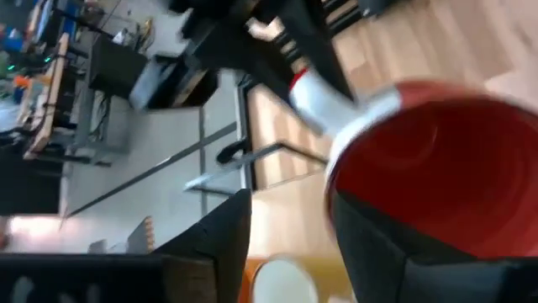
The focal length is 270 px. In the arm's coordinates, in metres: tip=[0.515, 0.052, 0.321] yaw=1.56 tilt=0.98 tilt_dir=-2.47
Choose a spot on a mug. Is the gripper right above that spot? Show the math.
Mug: at (437, 168)
Going straight down, the gripper lands at: (459, 235)
Error right in the image: about 0.042 m (measured in the arm's xy plane; from this camera angle, the point appears left of the landing spot)
Error up in the image: about 0.017 m
Image right, in the arm's axes = (cos(yaw), sin(yaw)) = (cos(1.56), sin(1.56)) = (0.011, 1.000)
Image up, in the arm's axes = (-sin(yaw), cos(yaw)) = (-1.000, 0.011)
Move = error right * image right + error up * image up = 0.042 * (0.011, 1.000) + 0.017 * (-1.000, 0.011) = (-0.017, 0.042) m
New position = tip + move = (0.515, 0.052) + (-0.017, 0.042) = (0.498, 0.094) m
Distance to move = sqrt((-0.017)^2 + 0.042^2) = 0.045 m
Lined up (within 0.02 m)? 0.045 >= 0.02, so no
